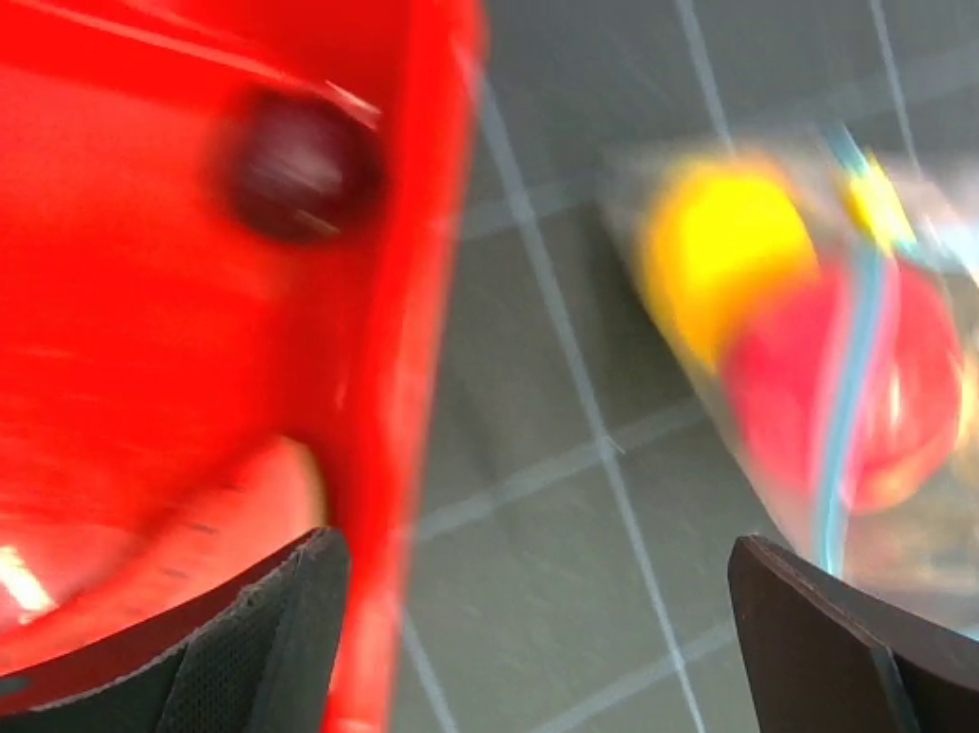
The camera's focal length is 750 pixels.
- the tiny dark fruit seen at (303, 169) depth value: 24.0 cm
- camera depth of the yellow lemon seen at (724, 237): 26.8 cm
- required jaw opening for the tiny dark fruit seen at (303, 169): 4.7 cm
